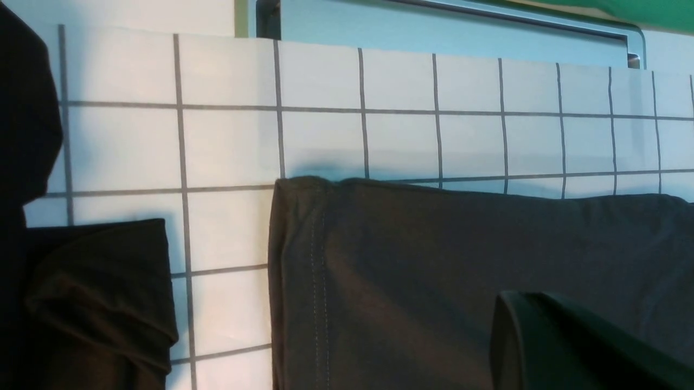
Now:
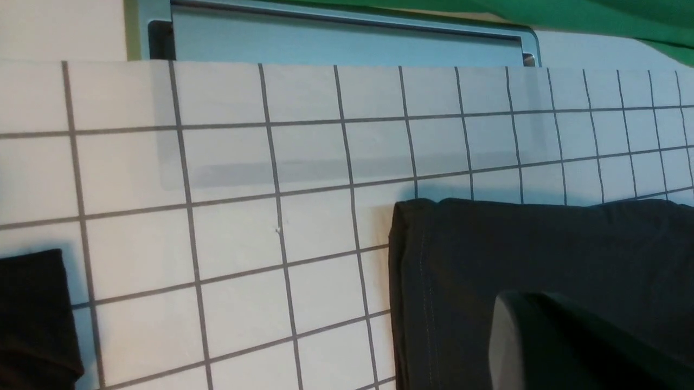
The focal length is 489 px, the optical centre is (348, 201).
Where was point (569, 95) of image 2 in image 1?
[673, 101]
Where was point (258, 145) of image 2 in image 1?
[352, 131]
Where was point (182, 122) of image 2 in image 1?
[283, 103]
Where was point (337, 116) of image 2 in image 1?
[432, 107]
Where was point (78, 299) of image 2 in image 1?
[176, 269]
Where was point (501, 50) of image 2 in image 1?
[605, 49]
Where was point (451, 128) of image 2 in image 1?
[548, 128]
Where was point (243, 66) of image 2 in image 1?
[343, 50]
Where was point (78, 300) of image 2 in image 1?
[177, 270]
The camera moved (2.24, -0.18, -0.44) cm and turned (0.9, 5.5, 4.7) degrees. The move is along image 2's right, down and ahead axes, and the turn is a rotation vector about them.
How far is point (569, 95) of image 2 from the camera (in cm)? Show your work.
In image 1: (673, 101)
Lens distortion: small
Corrected for the turn = (673, 101) rotated by (-0.9, -5.5, -4.7) degrees = (600, 91)
Disparity in x = 600 - 569 = 31 px
Pixels from centre = 600 - 348 = 252 px
Depth = (focal length * move right - pixels from centre * move ahead) / disparity = (489 * 2.24 - 252 * (-0.44)) / 31 = (1095.36 - (-110.88)) / 31 = 1206.24 / 31 = 38.9 cm
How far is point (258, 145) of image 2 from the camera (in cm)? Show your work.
In image 1: (352, 131)
Lens distortion: small
Corrected for the turn = (352, 131) rotated by (-0.9, -5.5, -4.7) degrees = (300, 140)
Disparity in x = 300 - 258 = 42 px
Pixels from centre = 300 - 348 = -48 px
Depth = (focal length * move right - pixels from centre * move ahead) / disparity = (489 * 2.24 - (-48) * (-0.44)) / 42 = (1095.36 - 21.12) / 42 = 1074.24 / 42 = 25.6 cm
